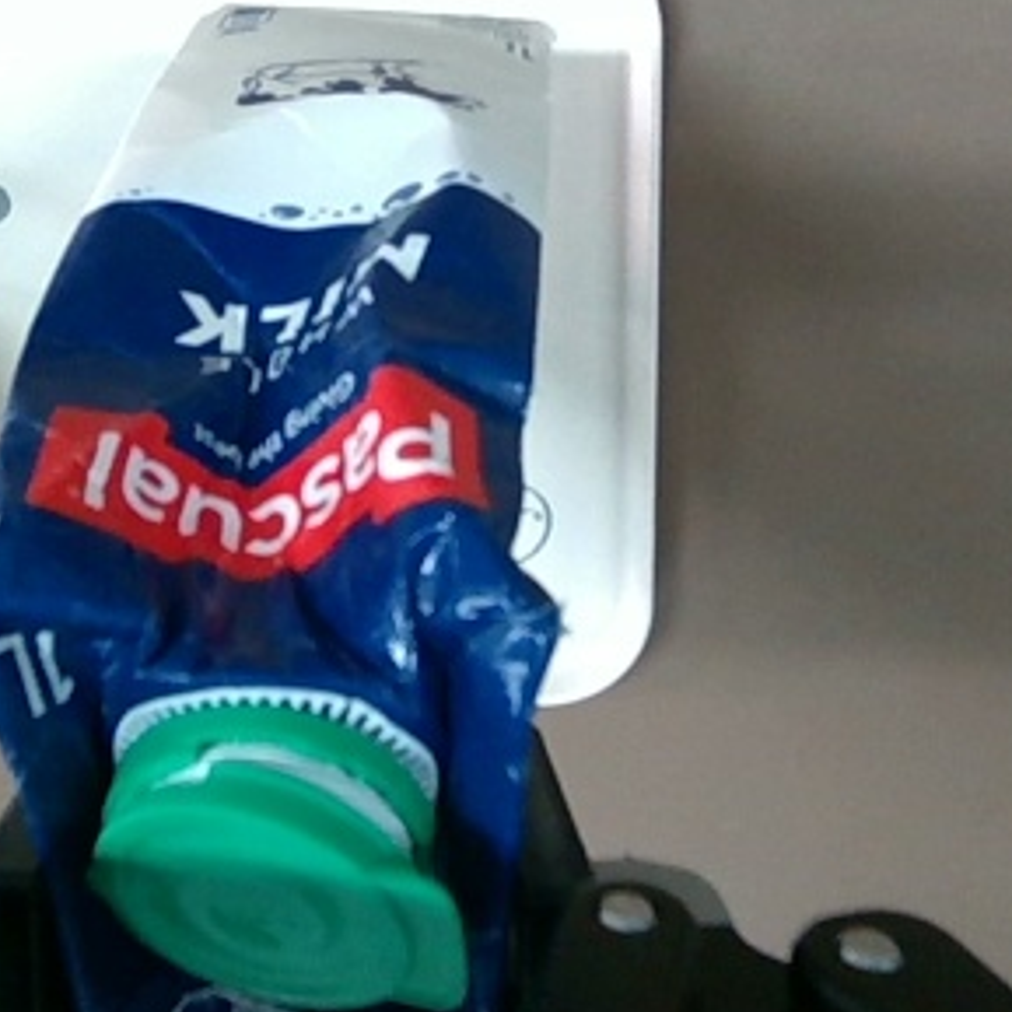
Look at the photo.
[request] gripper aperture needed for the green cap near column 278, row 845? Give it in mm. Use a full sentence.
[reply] A gripper closing on the green cap near column 278, row 845 needs an opening of about 31 millimeters.
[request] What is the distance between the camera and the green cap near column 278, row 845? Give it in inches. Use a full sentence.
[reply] The green cap near column 278, row 845 sits 4.6 inches from the camera.
